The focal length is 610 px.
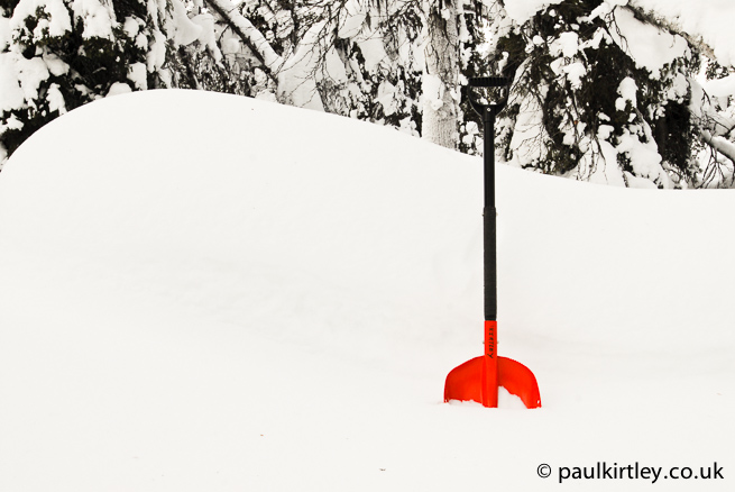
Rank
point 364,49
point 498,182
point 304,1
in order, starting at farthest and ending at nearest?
point 364,49 → point 304,1 → point 498,182

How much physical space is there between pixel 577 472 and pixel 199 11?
8.50 m

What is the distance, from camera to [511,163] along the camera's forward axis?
6992 millimetres

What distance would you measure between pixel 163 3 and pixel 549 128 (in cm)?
420

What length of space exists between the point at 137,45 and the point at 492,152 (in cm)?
460

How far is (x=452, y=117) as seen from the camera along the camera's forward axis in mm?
5871

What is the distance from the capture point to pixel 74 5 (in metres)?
5.48

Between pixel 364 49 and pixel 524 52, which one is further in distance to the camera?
pixel 364 49

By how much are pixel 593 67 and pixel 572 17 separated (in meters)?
0.52

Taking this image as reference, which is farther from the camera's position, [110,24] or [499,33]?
[499,33]

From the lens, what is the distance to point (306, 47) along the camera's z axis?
24.9ft

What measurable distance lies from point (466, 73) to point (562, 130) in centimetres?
513

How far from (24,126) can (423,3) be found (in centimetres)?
394

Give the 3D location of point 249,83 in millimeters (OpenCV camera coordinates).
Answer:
(-1777, -2446, 9203)

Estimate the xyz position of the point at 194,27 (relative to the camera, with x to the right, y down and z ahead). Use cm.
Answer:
(-208, -263, 735)

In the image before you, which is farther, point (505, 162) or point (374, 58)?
point (374, 58)

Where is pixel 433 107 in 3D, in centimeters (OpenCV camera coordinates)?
(63, -132, 581)

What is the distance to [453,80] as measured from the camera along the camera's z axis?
5.81 metres

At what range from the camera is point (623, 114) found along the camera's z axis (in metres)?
5.69

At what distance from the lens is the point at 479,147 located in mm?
11750

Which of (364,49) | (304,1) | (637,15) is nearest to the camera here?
(637,15)

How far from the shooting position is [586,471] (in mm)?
1906

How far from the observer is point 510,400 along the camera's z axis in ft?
7.98
